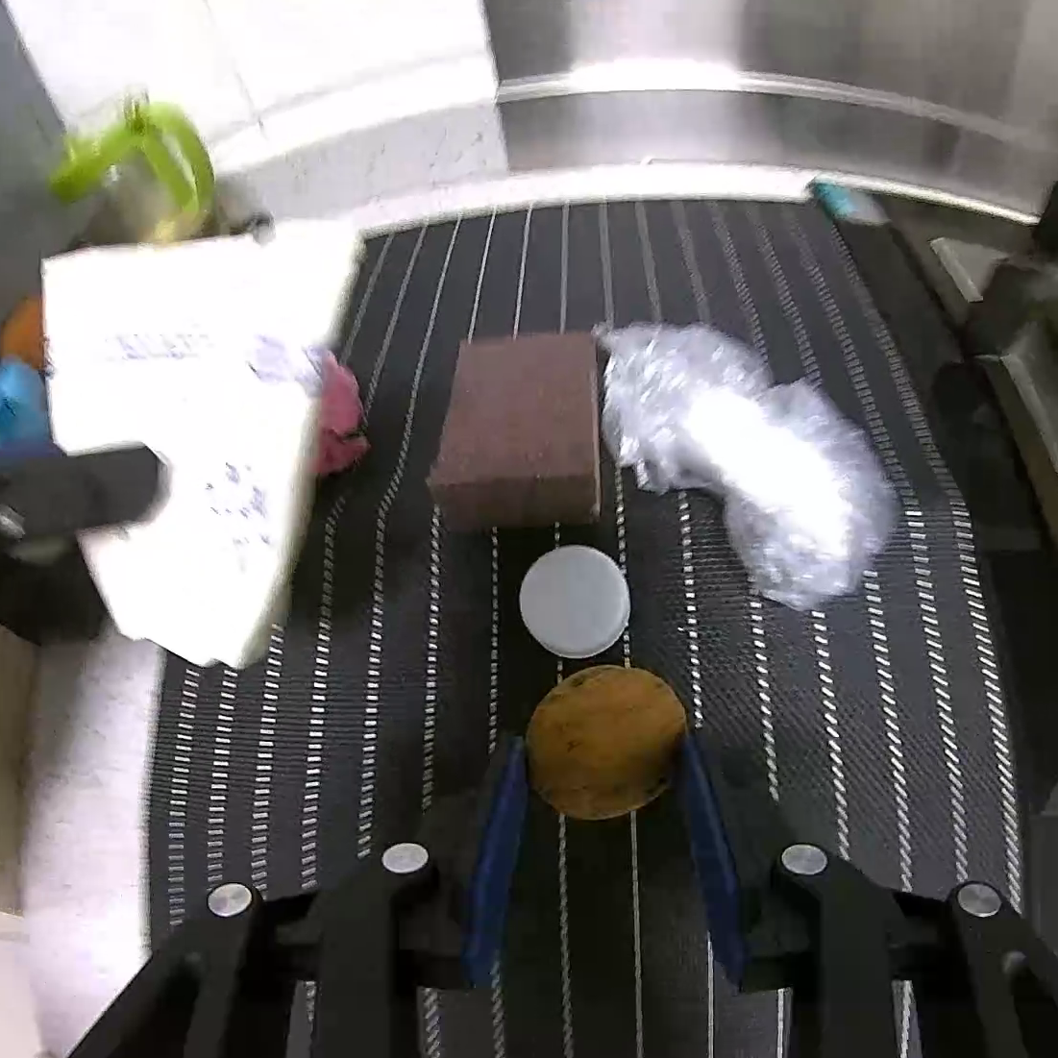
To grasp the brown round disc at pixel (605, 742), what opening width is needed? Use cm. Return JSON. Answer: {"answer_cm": 3.4}
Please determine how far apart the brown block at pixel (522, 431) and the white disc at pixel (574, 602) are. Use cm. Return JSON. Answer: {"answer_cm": 5.4}
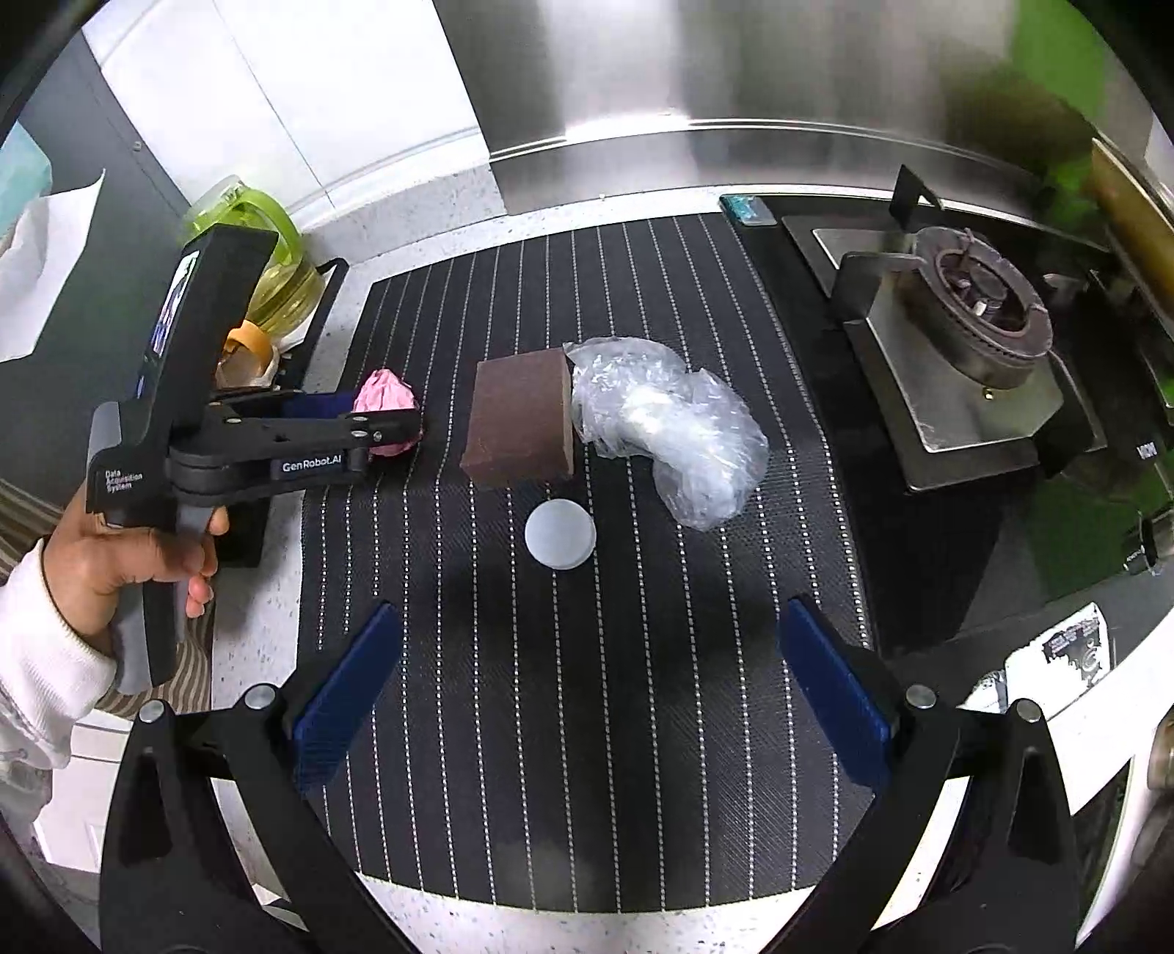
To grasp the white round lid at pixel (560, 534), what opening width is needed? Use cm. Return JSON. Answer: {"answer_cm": 3.4}
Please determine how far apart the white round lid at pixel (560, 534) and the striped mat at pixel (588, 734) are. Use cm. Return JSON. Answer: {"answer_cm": 9.2}
